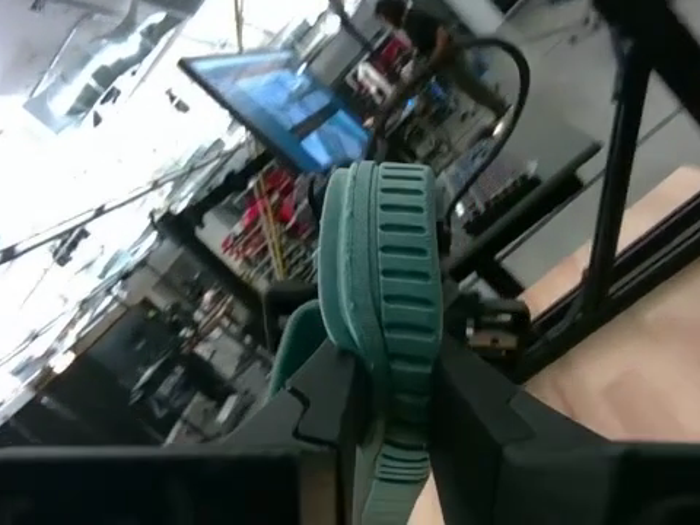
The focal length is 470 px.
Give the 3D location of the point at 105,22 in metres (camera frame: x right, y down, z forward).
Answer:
(-1.908, -1.873, 3.643)

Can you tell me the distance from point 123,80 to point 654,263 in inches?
167.22

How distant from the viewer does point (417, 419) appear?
0.299ft

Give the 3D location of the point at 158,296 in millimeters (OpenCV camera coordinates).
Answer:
(-1906, 341, 4652)

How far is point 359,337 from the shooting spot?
3.50 inches

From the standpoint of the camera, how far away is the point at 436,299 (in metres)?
0.090

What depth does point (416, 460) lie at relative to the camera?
9.5cm

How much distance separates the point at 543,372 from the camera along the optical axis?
0.598m

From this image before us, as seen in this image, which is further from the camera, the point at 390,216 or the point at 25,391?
the point at 25,391

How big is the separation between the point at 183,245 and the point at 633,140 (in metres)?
0.883

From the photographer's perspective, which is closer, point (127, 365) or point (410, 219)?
point (410, 219)

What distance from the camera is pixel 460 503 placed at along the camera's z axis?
73mm

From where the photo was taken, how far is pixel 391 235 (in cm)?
9.5

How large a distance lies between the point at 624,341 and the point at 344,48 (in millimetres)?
4107

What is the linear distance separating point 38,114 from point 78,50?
2.054ft

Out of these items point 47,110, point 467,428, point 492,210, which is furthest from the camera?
point 47,110

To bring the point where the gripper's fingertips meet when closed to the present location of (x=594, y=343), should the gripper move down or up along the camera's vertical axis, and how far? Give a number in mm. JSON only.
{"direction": "down", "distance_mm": 77}

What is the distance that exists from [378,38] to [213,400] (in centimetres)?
375.6

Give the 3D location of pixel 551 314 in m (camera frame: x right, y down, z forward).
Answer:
(0.271, 0.070, 0.638)

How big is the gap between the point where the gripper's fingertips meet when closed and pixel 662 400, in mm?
455

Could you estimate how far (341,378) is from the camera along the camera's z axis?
3.08 inches

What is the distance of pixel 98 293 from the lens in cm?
451.7

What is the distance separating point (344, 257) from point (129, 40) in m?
4.428

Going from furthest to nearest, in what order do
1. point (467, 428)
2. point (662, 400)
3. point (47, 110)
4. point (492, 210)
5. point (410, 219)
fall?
point (47, 110) → point (492, 210) → point (662, 400) → point (410, 219) → point (467, 428)

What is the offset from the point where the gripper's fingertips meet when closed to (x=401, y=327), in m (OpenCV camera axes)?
(0.001, -0.008, -0.020)

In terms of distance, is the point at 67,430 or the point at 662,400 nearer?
the point at 662,400

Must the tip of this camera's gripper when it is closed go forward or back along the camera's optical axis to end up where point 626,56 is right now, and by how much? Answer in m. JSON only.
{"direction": "forward", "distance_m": 0.367}
